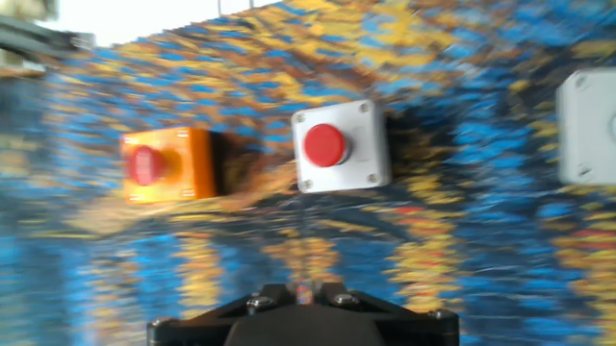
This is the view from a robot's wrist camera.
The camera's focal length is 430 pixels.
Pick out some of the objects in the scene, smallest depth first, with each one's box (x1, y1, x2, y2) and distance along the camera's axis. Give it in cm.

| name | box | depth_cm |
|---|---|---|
| white box with red button | [292, 100, 392, 193] | 32.9 |
| orange box with red button | [120, 127, 216, 204] | 42.4 |

